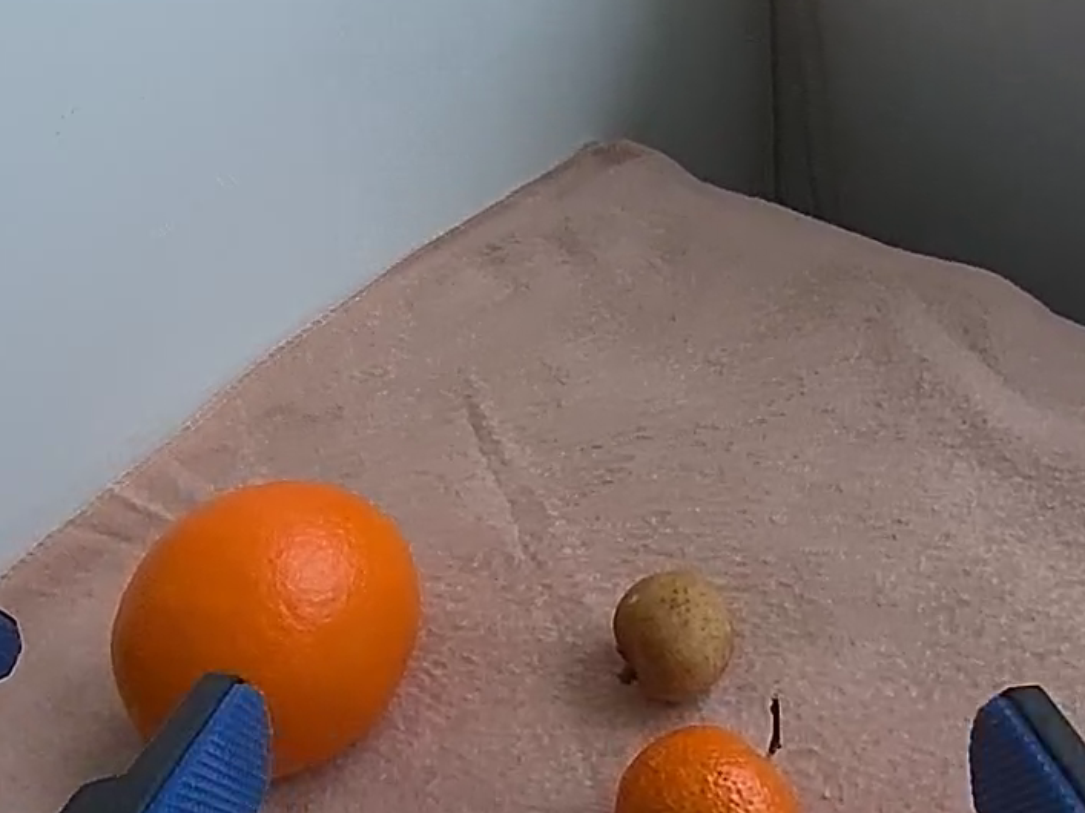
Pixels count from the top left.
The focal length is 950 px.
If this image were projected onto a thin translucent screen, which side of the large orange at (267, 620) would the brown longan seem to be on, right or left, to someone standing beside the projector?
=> right
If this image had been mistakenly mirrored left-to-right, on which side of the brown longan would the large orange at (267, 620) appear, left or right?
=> right
